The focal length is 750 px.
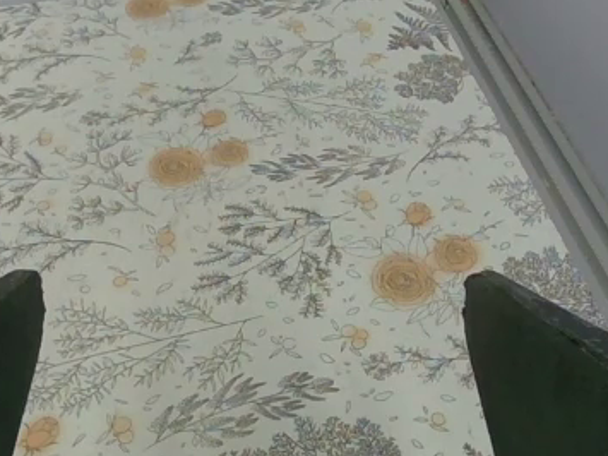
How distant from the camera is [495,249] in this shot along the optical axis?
1.610 feet

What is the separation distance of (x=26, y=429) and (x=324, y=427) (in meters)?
0.166

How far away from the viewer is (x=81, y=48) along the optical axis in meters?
0.615

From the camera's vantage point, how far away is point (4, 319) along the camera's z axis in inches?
4.88

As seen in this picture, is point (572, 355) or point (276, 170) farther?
point (276, 170)

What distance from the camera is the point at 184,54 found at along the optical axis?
24.07 inches

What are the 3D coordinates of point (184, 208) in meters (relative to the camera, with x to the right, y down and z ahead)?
(-0.083, -0.014, 0.509)

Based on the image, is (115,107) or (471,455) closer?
(471,455)

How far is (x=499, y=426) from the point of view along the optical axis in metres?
0.133

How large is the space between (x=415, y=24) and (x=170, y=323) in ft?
1.133

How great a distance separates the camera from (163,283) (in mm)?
469

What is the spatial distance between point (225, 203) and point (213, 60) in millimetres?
154

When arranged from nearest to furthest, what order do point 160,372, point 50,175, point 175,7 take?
point 160,372 < point 50,175 < point 175,7

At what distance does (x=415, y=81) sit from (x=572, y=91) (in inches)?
4.70

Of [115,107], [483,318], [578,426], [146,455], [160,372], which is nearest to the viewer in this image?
[578,426]

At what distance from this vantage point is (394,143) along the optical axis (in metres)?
0.549

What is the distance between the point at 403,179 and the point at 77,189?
0.756 ft

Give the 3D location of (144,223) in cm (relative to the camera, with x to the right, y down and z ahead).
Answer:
(-10.9, -0.3, 50.0)

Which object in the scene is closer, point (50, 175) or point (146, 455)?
point (146, 455)

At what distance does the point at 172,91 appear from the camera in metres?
0.583

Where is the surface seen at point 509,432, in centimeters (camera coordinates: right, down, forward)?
(3.4, 3.4, 12.8)

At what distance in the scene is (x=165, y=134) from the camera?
0.553 metres

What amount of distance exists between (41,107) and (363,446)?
0.359 meters
